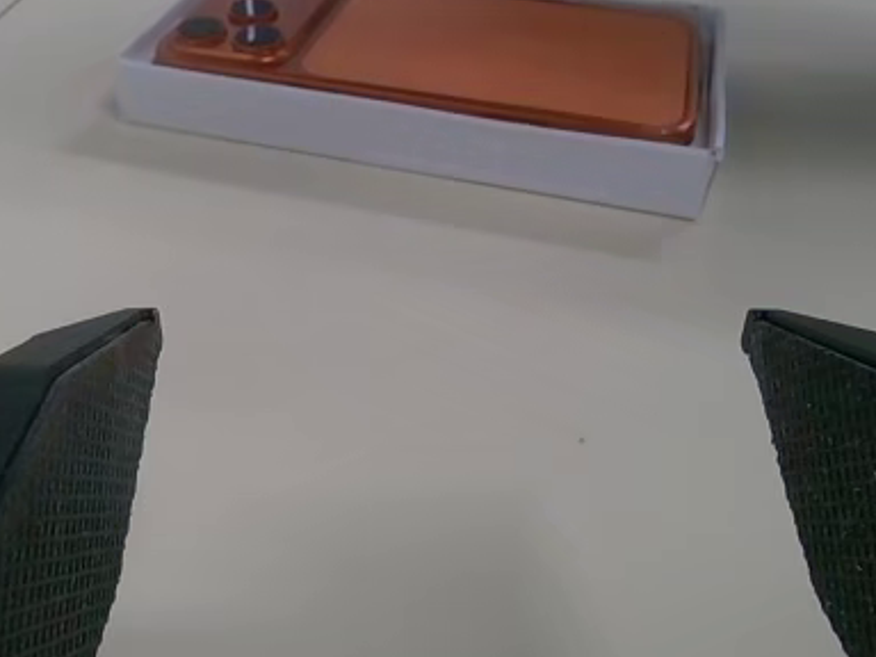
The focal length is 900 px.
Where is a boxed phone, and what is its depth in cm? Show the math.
Location: (503, 85)
Edges: (159, 21), (724, 118)
Apparent span = √((724 - 159)² + (118 - 21)²) = 573 px
Physical span ≈ 17.1 cm
Distance from the camera = focal length × physical span / apparent span = 900 × 17.1 / 573 = 26.9 cm
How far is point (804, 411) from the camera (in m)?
0.09
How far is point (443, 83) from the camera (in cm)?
25.2
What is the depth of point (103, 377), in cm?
8.5
